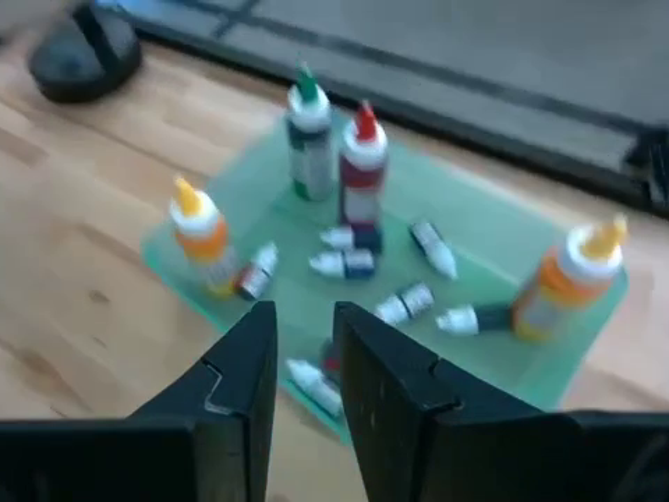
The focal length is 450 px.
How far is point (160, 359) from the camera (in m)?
0.336
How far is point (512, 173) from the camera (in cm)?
38.9
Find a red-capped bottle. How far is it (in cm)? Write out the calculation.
Location: (364, 147)
Edge pixels: (340, 165), (384, 166)
Span in the image = sqrt((384 - 340)^2 + (166 - 165)^2) = 44 px
True span: about 3.0 cm
Distance from the camera = focal length * true span / span in the image = 450 * 3.0 / 44 = 30.7 cm
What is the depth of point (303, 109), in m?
0.319
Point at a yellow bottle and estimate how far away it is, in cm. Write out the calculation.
Location: (200, 234)
Edge pixels: (183, 248), (225, 223)
Span in the image = sqrt((225 - 183)^2 + (248 - 223)^2) = 49 px
True span: about 3.2 cm
Distance from the camera = focal length * true span / span in the image = 450 * 3.2 / 49 = 29.4 cm
